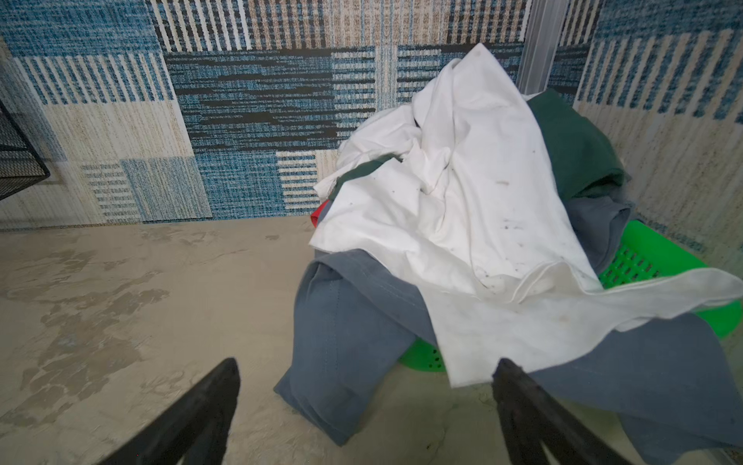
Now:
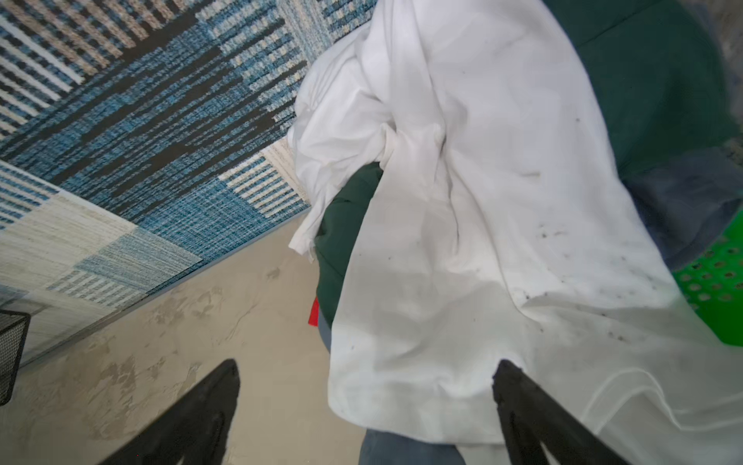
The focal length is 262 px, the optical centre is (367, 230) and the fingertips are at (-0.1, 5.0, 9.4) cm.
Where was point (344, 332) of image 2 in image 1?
[350, 189]
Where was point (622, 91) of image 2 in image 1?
[560, 146]
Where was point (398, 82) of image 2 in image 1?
[432, 114]
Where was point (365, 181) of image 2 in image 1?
[391, 157]
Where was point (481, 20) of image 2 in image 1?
[487, 95]
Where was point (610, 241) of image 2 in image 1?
[553, 240]
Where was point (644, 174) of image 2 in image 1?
[576, 202]
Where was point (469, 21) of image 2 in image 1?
[481, 94]
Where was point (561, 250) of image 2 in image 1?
[517, 240]
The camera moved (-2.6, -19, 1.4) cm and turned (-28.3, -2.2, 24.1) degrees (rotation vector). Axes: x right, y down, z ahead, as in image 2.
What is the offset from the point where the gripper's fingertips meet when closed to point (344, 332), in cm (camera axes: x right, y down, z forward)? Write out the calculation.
Match in image 1: (350, 189)
Lens distortion: small
With the camera's turn undone = (350, 189) rotated by (28.3, 2.2, -24.1) degrees = (307, 49)
Parallax in y = 49 - 332 = -283 px
Pixels from centre = 49 - 230 = -181 px
Depth = (focal length × move down - pixels from centre × move ahead) / parallax = (262 × (-19) - (-181) × 1.4) / (-283) = (-4978 - (-253.4)) / (-283) = -4724.6 / (-283) = 16.7 cm
Right of the camera ≈ -1.5 cm
Down from the camera ≈ 6.1 cm
Offset = (right, down, depth) - fingertips = (-1.5, 6.1, 16.7) - (-0.1, 5.0, 9.4) = (-1.4, 1.1, 7.3) cm
If I closed now, would that point be between the fingertips? no
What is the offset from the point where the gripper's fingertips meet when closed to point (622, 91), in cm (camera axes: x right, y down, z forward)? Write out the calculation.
Match in image 1: (560, 146)
Lens distortion: small
With the camera's turn undone = (560, 146) rotated by (28.3, 2.2, -24.1) degrees = (565, -184)
Parallax in y = -184 - 91 = -275 px
Pixels from centre = -184 - 230 = -414 px
Depth = (focal length × move down - pixels from centre × move ahead) / parallax = (262 × (-19) - (-414) × 1.4) / (-275) = (-4978 - (-579.6)) / (-275) = -4398.4 / (-275) = 16.0 cm
Right of the camera ≈ 15.6 cm
Down from the camera ≈ -8.0 cm
Offset = (right, down, depth) - fingertips = (15.6, -8.0, 16.0) - (-0.1, 5.0, 9.4) = (15.7, -13.0, 6.6) cm
If I closed now, would that point be between the fingertips? no
